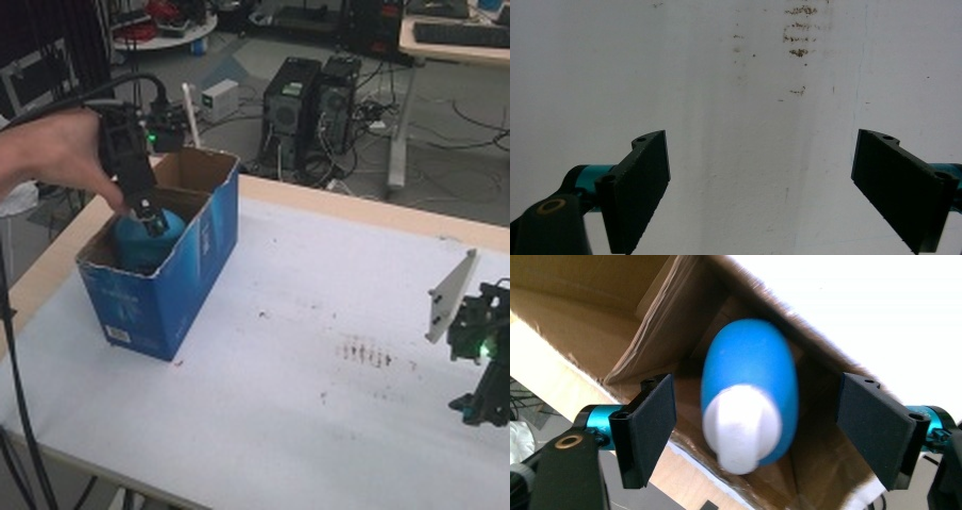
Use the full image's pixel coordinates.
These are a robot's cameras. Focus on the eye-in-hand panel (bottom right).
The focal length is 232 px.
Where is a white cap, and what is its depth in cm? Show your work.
Location: (748, 395)
Edge pixels: (722, 390), (761, 459)
Apparent size = sqrt((761 - 722)^2 + (459 - 390)^2) = 79 px
Real size ≈ 3.4 cm
Depth = focal length * real size / apparent size = 232 * 3.4 / 79 = 10.0 cm
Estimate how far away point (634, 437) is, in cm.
6.7
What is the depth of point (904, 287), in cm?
24.6
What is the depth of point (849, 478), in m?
0.146
